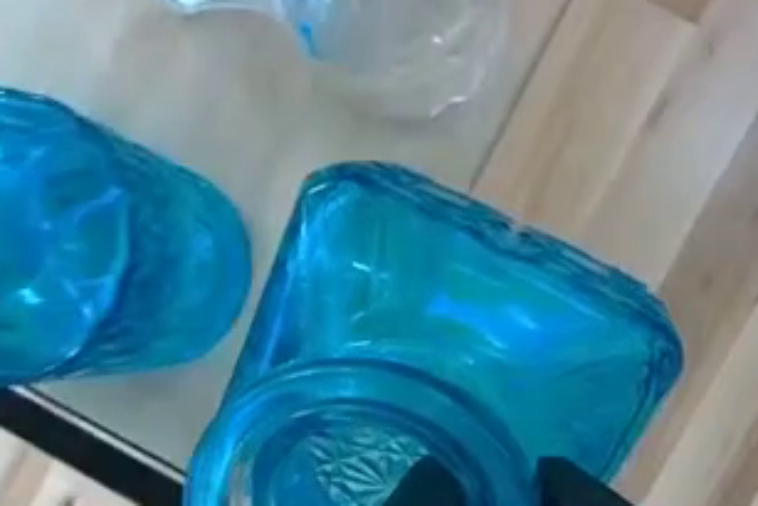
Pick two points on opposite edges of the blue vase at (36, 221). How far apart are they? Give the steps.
True size ~ 5.9 cm
Endpoints: (22, 95), (55, 377)
Size in pixels = sqrt((55 - 22)**2 + (377 - 95)**2) = 284 px
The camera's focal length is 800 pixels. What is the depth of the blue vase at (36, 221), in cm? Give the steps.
Distance = focal length * true size / size in pixels = 800 * 5.9 / 284 = 16.6 cm
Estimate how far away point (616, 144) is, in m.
0.38
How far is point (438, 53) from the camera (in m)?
0.24
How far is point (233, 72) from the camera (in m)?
0.24
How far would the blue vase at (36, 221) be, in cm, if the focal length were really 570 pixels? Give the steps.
Distance = focal length * true size / size in pixels = 570 * 5.9 / 284 = 11.8 cm
